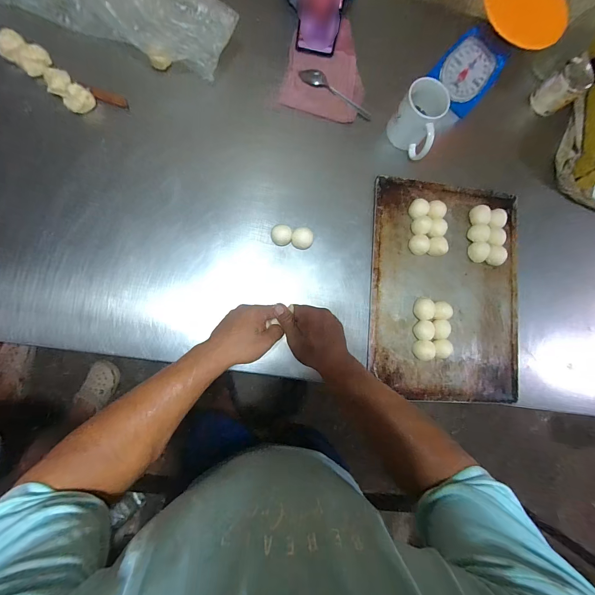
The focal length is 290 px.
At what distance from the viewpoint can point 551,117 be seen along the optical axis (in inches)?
27.39

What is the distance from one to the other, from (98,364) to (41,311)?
813mm

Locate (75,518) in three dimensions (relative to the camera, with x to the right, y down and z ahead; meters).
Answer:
(-0.189, 0.189, 0.250)

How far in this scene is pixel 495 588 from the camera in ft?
0.68

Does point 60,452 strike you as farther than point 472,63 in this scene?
No

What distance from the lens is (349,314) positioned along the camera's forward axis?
577 mm

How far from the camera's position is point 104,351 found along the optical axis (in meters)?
0.52

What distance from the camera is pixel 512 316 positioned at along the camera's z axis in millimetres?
615

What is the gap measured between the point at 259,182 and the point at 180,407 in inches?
17.02

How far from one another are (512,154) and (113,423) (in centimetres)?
104.7

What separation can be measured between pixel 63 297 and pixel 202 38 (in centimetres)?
50.2

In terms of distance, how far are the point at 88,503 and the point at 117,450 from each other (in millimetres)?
52

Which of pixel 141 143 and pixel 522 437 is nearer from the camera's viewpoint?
pixel 141 143

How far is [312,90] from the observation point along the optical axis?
0.60 m

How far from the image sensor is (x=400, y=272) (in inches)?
23.34

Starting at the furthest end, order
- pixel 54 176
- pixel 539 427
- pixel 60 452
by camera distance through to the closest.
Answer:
pixel 539 427
pixel 54 176
pixel 60 452

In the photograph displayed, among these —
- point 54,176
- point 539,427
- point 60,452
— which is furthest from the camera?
point 539,427

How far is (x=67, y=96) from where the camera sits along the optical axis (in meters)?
0.52

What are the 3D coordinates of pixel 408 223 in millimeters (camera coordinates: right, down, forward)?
(232, -154, 604)

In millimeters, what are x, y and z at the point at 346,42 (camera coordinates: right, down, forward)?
(106, -541, 621)

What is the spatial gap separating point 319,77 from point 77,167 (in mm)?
501

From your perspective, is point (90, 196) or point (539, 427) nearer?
point (90, 196)

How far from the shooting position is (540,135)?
715mm
